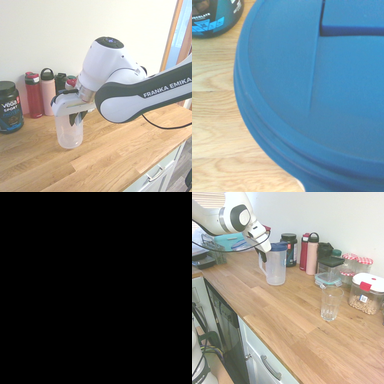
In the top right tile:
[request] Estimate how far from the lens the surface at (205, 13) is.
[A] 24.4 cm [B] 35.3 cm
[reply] B
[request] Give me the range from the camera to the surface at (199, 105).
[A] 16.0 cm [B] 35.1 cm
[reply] B
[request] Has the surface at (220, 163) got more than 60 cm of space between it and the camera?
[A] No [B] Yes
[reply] A
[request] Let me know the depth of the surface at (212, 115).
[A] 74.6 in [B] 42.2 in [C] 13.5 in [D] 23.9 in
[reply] C
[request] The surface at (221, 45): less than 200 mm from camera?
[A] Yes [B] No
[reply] B
